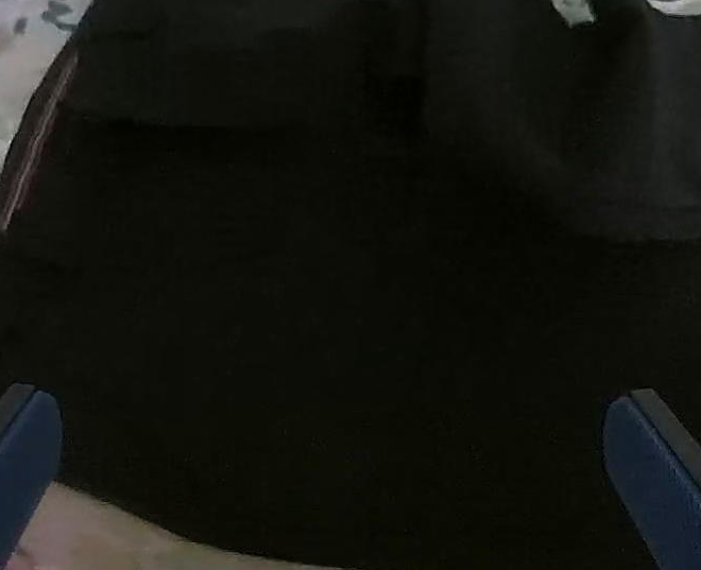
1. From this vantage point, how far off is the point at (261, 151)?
about 33.3 centimetres
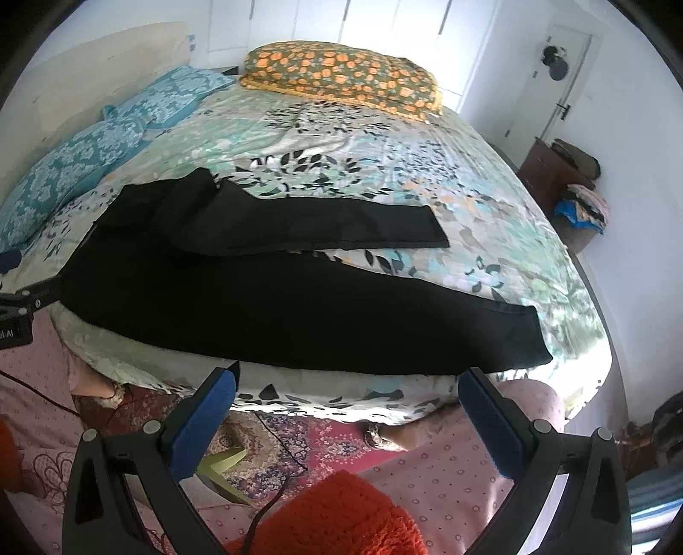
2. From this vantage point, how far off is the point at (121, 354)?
about 27.6 centimetres
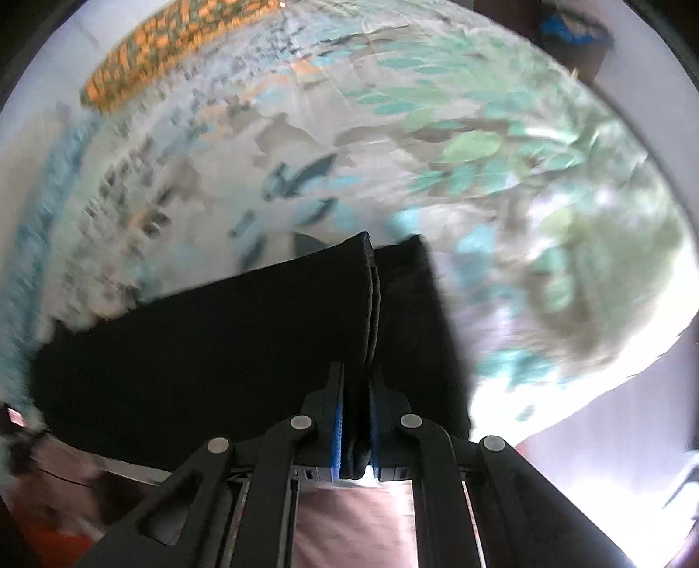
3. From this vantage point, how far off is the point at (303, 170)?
about 21.4 centimetres
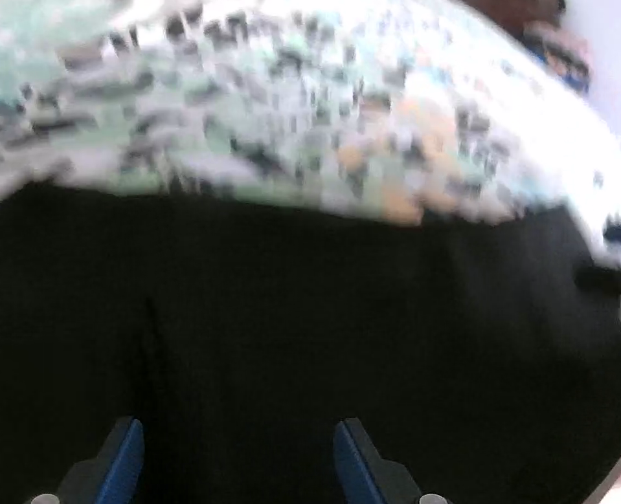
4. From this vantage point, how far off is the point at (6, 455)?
about 10.2 centimetres
